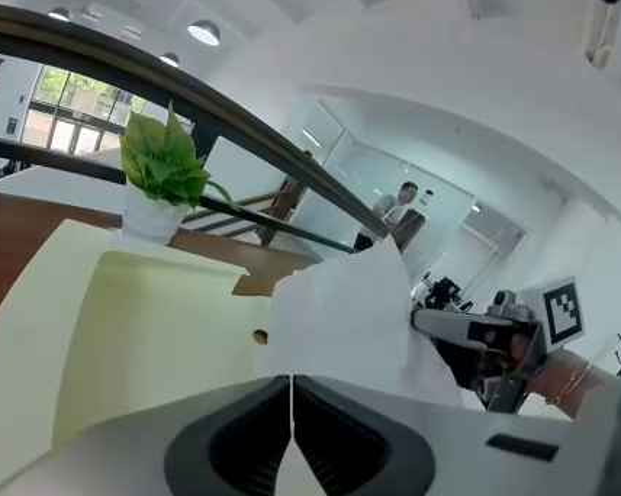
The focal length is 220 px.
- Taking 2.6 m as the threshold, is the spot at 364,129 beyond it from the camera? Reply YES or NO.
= YES
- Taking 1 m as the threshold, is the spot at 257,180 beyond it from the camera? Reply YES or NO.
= YES
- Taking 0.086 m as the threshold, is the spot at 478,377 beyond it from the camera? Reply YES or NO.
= YES
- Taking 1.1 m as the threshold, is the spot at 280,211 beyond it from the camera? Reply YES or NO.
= YES
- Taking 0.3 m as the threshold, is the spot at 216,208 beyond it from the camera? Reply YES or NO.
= YES
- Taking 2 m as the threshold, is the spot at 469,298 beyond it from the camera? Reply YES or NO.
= YES
